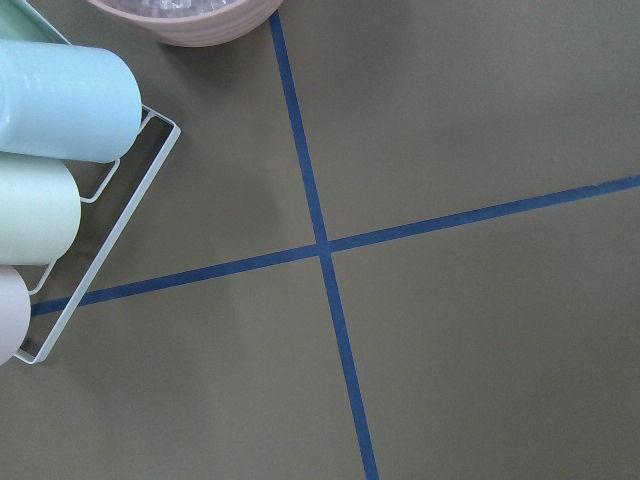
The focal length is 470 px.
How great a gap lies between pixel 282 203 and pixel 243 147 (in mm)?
59

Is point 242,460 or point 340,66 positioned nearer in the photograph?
point 242,460

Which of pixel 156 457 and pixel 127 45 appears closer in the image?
pixel 156 457

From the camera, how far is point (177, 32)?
32.9 centimetres

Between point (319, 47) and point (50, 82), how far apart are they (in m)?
0.226

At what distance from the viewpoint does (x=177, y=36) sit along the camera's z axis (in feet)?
1.101

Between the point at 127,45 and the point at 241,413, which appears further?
the point at 127,45

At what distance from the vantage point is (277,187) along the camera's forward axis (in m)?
0.396

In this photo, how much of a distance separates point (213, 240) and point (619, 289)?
33.9 centimetres

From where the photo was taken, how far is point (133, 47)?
41.0 centimetres

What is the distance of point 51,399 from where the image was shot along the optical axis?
381mm

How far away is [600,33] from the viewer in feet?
1.327

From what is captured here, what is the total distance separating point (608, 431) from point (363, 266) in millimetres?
236

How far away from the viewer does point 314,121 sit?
1.316 feet

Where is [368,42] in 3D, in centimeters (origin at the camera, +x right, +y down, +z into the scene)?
(4.2, -17.5, 40.7)

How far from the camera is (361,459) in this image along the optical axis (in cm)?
37.3

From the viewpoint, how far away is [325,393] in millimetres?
379

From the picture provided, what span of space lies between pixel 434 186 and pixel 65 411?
358 mm

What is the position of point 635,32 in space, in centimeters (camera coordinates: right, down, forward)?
(27.6, -18.4, 40.4)

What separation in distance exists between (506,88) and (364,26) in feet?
0.442

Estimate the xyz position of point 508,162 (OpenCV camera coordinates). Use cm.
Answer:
(16.0, -6.8, 39.5)
